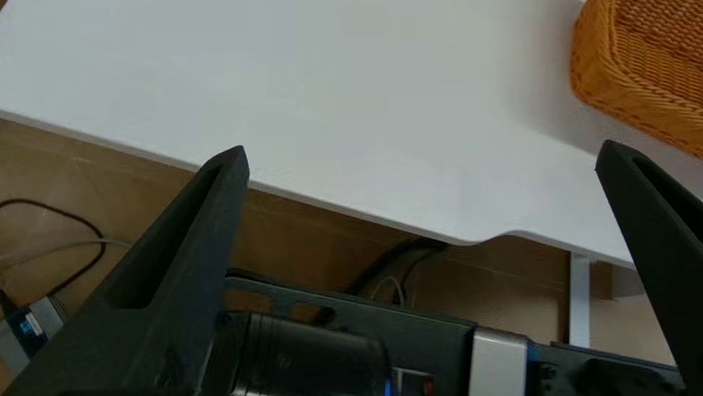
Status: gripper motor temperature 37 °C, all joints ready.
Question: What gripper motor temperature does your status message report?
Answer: 37 °C

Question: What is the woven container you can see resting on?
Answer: It is resting on the table.

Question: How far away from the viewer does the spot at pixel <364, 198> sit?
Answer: 38.6 centimetres.

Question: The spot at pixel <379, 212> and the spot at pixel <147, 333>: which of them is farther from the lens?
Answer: The spot at pixel <379, 212>.

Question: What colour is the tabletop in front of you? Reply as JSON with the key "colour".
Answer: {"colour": "white"}

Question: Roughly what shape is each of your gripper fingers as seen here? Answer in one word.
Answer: Triangular

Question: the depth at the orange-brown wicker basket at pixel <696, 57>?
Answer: 52.7 centimetres.

